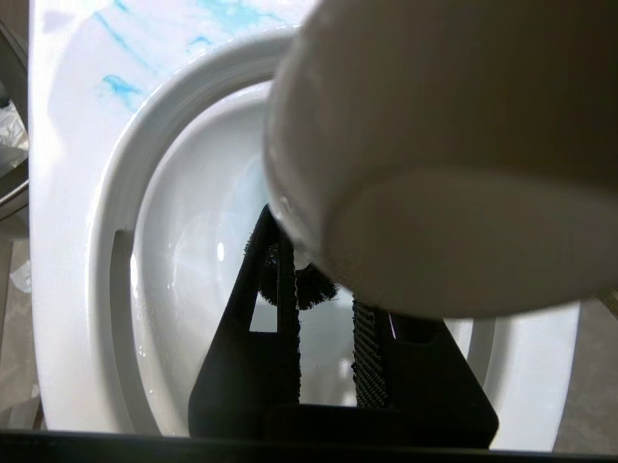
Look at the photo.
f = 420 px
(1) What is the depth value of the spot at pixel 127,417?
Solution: about 27.7 cm
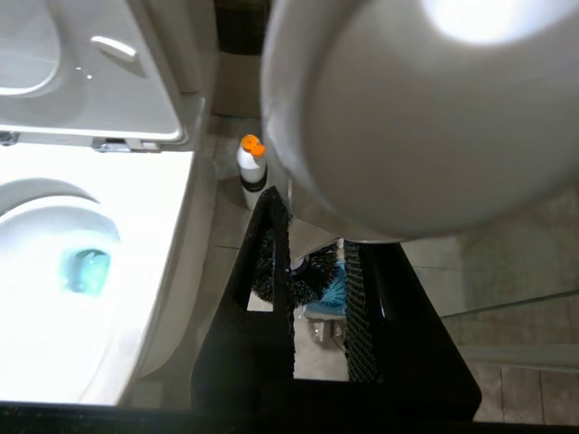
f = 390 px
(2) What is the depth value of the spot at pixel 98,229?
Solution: about 65.6 cm
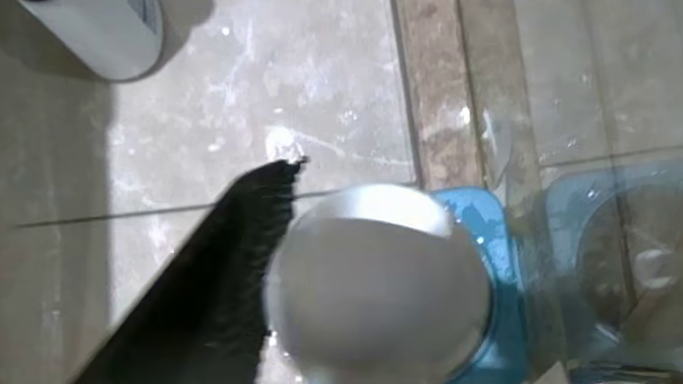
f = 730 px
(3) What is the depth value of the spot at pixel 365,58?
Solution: about 54.6 cm
